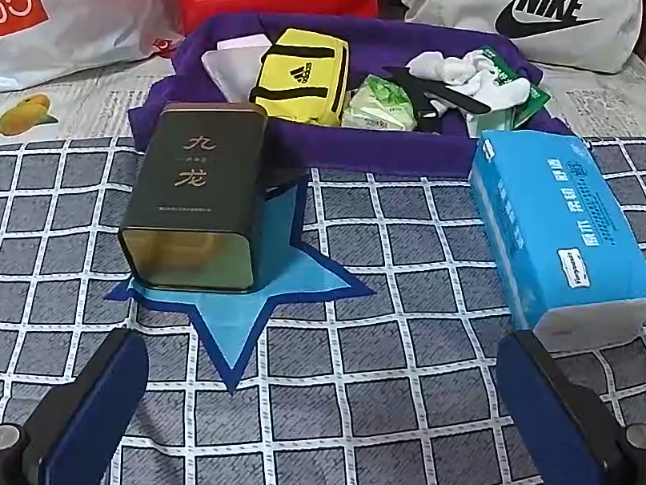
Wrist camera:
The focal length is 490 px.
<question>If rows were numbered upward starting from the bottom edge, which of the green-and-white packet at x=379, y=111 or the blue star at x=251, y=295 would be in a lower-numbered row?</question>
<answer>the blue star</answer>
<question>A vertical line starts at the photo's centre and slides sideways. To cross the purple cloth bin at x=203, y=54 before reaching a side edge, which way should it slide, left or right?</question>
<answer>left</answer>
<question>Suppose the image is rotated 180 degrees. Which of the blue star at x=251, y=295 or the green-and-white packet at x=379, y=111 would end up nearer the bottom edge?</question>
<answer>the green-and-white packet</answer>
